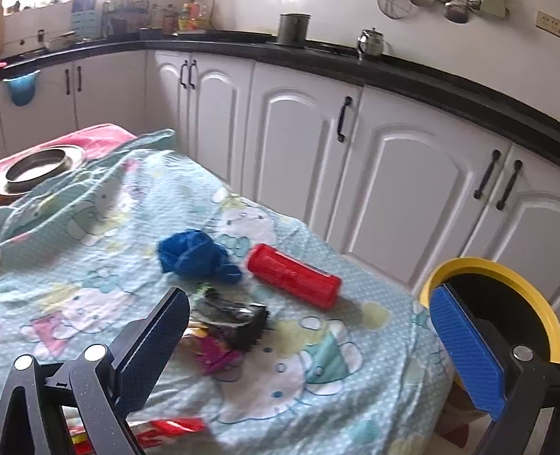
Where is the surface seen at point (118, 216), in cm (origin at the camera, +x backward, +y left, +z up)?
(-33.1, 20.2, 1.1)

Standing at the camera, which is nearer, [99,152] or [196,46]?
[99,152]

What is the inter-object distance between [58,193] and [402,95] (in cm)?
70.6

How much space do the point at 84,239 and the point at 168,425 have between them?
0.237m

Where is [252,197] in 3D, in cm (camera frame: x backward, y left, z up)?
(-111.5, 10.6, 11.2)

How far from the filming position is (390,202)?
746 millimetres

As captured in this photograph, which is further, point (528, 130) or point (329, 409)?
point (528, 130)

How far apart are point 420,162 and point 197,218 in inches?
21.56

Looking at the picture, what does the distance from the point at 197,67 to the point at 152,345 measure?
1215 millimetres

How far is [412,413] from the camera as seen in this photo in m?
0.181

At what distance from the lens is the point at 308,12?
1.171m

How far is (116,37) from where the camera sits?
133.2 cm

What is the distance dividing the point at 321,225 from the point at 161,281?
71.8 centimetres

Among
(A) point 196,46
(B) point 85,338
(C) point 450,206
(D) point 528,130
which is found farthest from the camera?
(A) point 196,46

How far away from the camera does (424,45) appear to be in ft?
3.035

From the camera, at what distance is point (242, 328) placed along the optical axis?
0.220 m

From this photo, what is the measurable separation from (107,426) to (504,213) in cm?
74.9

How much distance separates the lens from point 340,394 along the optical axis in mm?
196

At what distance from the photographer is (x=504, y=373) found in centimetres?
5.4

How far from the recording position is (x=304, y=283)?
0.268m

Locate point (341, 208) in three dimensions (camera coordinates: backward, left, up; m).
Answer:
(-0.863, -0.180, 0.057)

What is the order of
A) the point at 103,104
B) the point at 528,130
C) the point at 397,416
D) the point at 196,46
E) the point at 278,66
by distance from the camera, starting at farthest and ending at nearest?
the point at 103,104, the point at 196,46, the point at 278,66, the point at 528,130, the point at 397,416

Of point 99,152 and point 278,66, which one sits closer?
point 99,152
